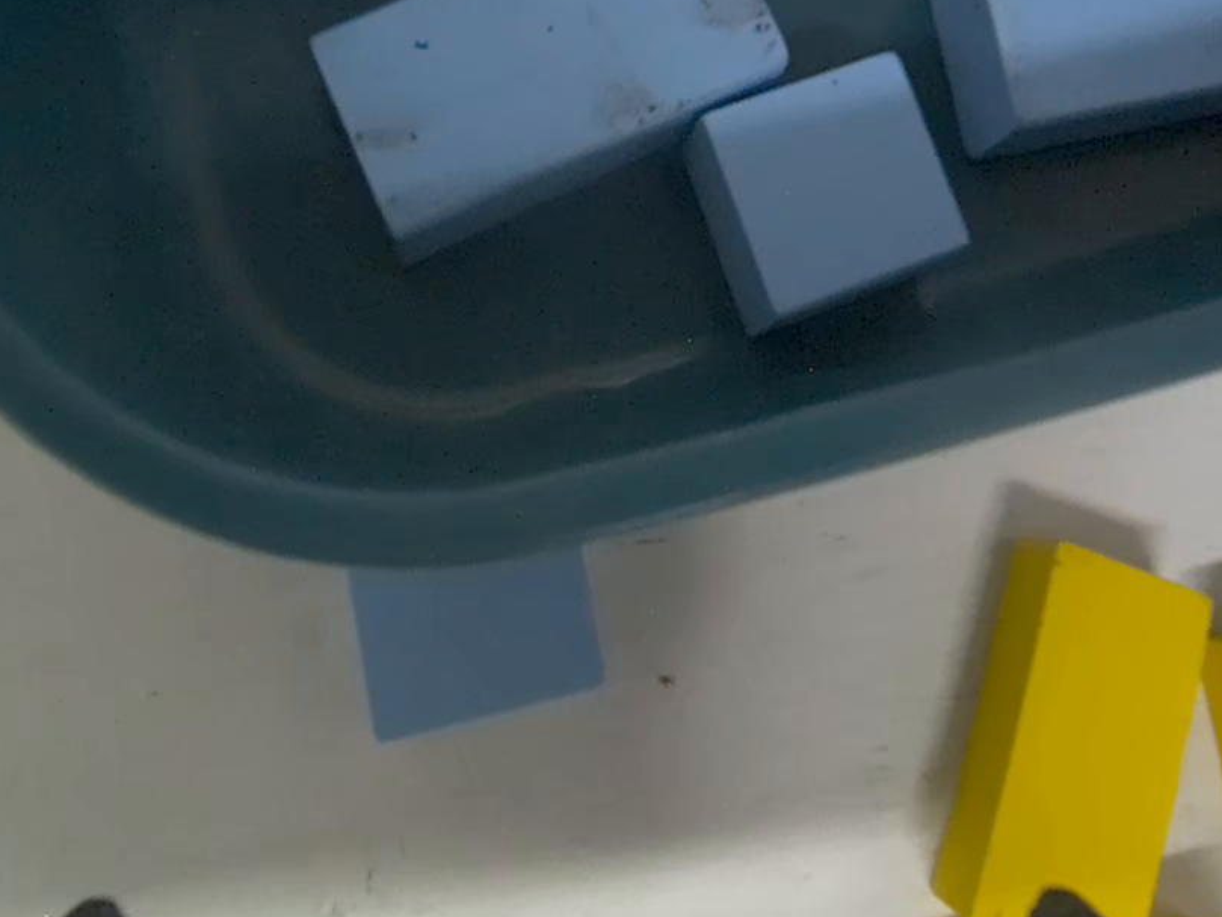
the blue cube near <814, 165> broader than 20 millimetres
Yes.
